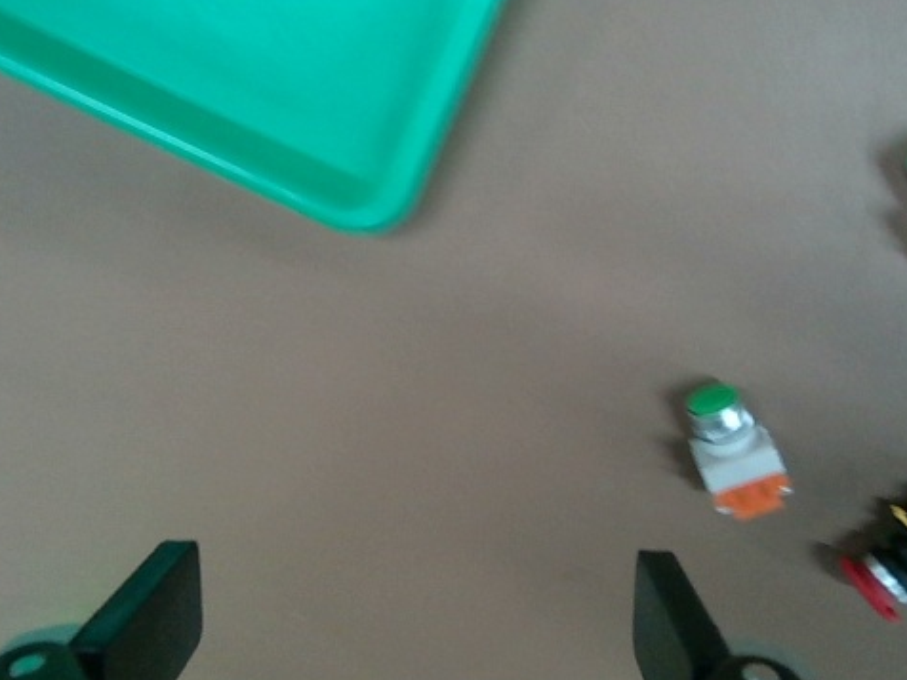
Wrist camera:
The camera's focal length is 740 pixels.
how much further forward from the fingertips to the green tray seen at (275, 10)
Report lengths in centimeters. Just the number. 18
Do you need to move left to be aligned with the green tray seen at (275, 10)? yep
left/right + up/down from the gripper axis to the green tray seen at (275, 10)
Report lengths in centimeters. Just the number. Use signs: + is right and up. -7, 18
